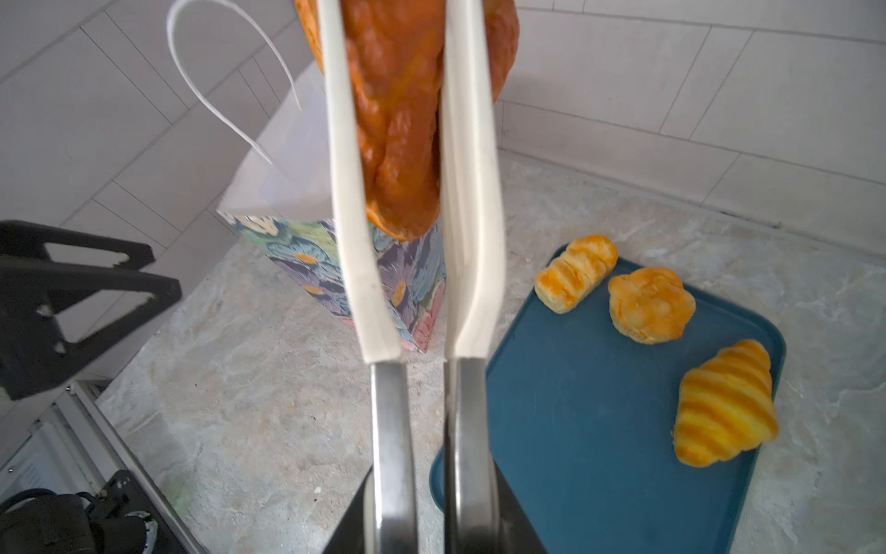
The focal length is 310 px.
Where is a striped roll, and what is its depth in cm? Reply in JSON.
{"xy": [575, 273], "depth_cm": 39.6}
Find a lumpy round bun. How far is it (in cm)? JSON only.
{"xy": [652, 304], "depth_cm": 35.6}
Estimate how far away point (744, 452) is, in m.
0.324
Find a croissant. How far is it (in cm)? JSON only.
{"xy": [727, 403], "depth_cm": 30.8}
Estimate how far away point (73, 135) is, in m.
0.435
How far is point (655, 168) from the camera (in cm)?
47.1
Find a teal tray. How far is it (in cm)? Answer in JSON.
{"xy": [575, 431], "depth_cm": 36.0}
